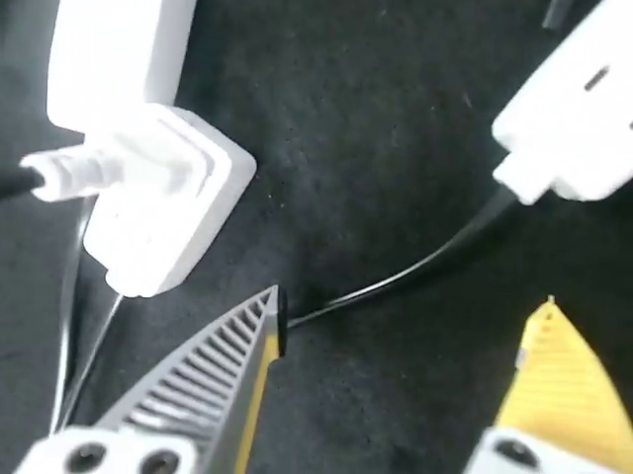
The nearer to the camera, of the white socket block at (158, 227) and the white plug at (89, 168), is the white plug.
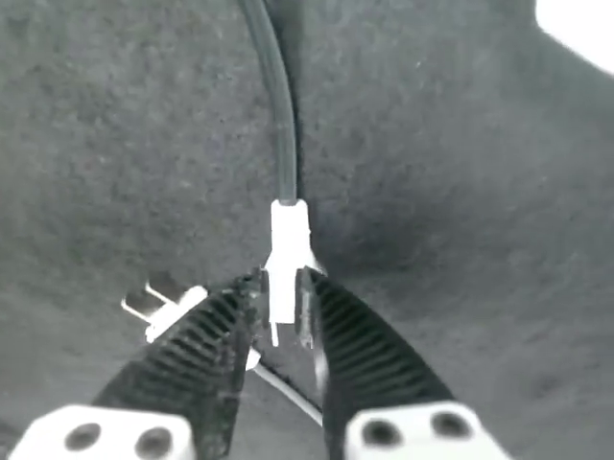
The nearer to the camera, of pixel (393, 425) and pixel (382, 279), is pixel (393, 425).
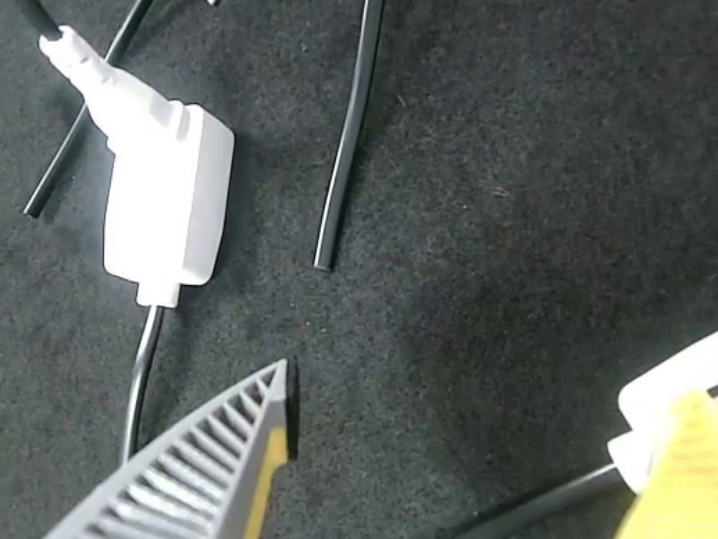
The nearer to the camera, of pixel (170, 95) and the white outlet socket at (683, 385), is the white outlet socket at (683, 385).
